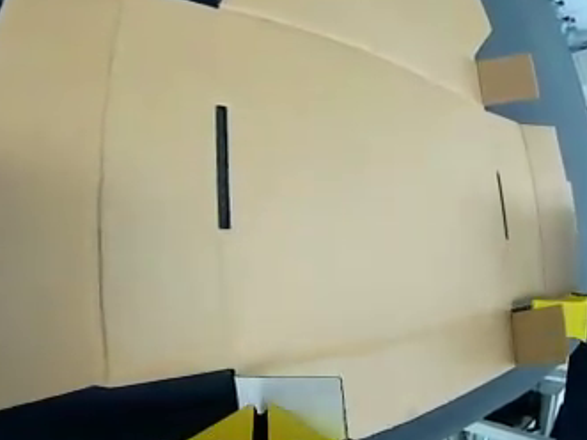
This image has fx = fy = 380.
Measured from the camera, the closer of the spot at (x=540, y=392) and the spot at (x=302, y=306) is the spot at (x=302, y=306).
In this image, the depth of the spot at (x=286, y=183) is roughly 5.3 inches.
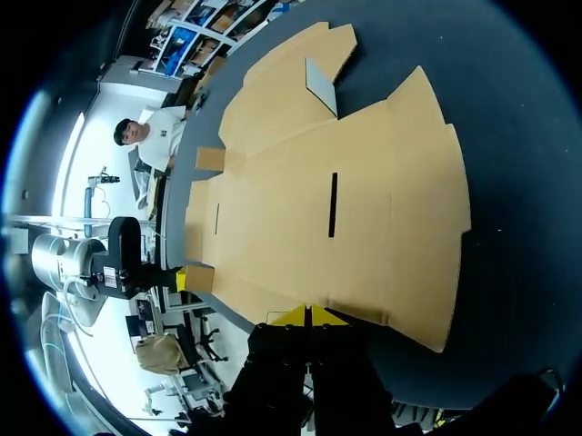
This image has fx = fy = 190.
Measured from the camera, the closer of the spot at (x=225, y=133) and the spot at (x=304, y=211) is the spot at (x=304, y=211).
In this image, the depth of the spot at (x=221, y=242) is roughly 9.2 inches.
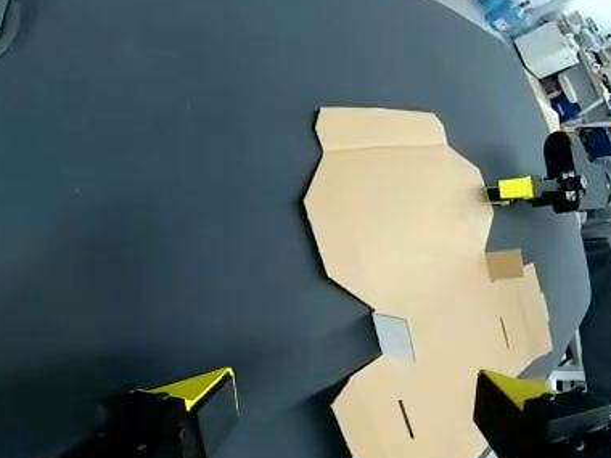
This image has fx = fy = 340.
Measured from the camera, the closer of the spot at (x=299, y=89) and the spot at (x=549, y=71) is the spot at (x=299, y=89).
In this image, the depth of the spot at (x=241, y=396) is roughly 7.9 inches.
